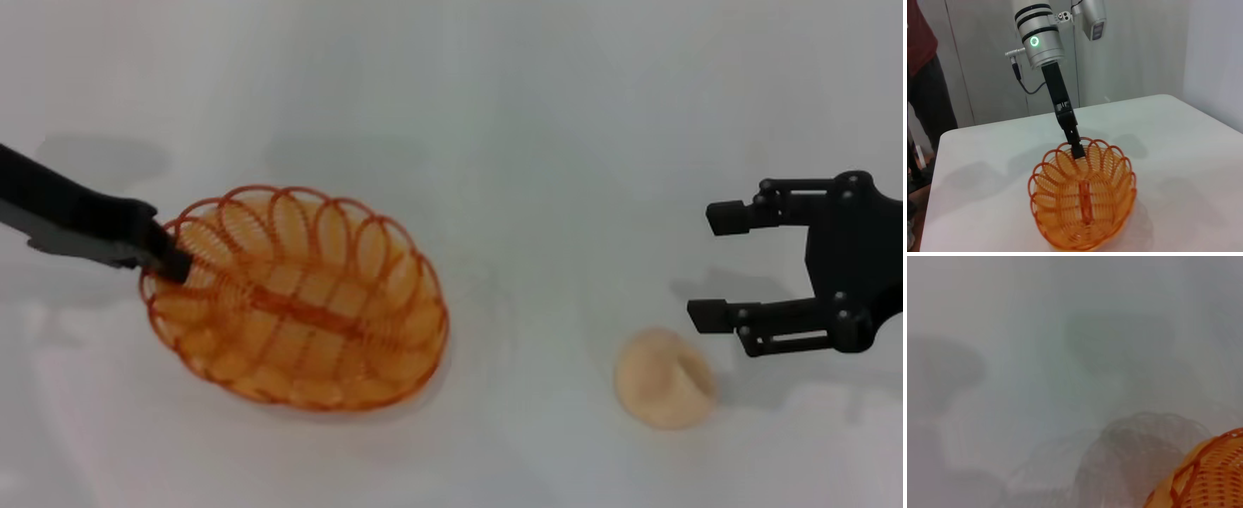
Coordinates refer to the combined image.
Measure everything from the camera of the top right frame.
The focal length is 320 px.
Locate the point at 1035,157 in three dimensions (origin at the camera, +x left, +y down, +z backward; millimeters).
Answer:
(83, 59, -613)

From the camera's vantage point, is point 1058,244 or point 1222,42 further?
point 1222,42

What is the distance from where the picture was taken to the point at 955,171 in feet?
1.904

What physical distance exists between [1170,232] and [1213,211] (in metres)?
0.082

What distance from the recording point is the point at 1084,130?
28.01 inches

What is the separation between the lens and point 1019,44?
190.2 centimetres

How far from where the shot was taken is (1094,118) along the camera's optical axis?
76.6 cm

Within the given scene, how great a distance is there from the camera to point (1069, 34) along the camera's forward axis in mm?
1901

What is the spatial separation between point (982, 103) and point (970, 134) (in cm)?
138.2

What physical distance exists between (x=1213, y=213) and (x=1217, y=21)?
1.452 feet

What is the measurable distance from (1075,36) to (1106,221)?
5.278 feet

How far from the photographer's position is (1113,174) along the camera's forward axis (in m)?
0.457

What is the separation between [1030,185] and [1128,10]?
801 millimetres

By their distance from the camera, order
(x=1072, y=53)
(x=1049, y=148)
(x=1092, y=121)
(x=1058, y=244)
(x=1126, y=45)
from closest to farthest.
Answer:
(x=1058, y=244) → (x=1049, y=148) → (x=1092, y=121) → (x=1126, y=45) → (x=1072, y=53)

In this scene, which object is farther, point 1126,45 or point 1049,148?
point 1126,45

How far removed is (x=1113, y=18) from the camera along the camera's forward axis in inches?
48.67

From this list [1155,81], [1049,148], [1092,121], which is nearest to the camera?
[1049,148]

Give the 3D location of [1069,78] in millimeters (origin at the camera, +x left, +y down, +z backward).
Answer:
(61, -311, -2030)

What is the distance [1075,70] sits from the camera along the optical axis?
200.7 centimetres

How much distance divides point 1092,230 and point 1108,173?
0.305ft

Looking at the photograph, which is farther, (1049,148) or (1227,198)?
(1049,148)

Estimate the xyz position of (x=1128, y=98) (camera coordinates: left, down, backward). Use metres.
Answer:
(-0.194, -0.111, -1.228)

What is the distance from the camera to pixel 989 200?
0.501 metres
